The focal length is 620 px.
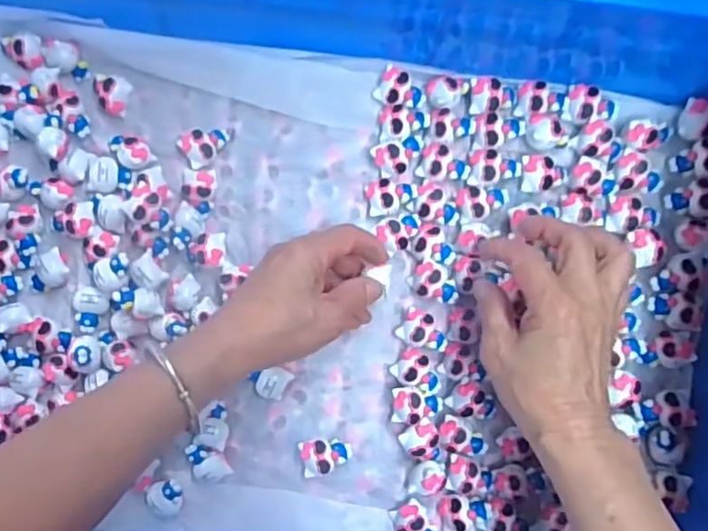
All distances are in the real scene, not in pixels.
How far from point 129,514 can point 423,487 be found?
0.206 meters

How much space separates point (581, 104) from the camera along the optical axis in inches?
18.24

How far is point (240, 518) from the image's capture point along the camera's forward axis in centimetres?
41.7

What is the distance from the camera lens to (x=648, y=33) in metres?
0.469

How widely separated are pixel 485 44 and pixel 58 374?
386 mm

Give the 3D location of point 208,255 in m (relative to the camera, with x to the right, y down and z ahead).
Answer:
(-0.105, -0.006, 0.433)

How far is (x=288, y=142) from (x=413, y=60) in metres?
0.106

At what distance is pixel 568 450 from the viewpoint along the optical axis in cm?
34.4

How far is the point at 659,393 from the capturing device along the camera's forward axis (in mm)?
447

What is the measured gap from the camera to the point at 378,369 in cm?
44.7

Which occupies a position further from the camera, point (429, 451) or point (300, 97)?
point (300, 97)

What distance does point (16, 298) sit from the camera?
430 millimetres

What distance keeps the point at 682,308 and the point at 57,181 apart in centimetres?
44.4

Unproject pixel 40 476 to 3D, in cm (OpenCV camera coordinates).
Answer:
(-14.7, 9.9, 26.6)

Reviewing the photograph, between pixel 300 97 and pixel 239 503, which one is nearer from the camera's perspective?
pixel 239 503

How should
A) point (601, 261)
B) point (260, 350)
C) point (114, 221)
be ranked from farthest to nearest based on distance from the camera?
point (114, 221)
point (601, 261)
point (260, 350)

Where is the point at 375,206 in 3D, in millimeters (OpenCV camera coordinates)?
(13, -41, 453)

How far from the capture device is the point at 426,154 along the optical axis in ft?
1.515

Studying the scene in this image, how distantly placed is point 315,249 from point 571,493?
0.645 feet

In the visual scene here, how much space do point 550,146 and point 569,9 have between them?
0.094 m

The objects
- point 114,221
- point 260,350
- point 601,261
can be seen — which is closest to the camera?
point 260,350

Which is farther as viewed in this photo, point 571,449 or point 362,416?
point 362,416

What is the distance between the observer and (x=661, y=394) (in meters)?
0.445
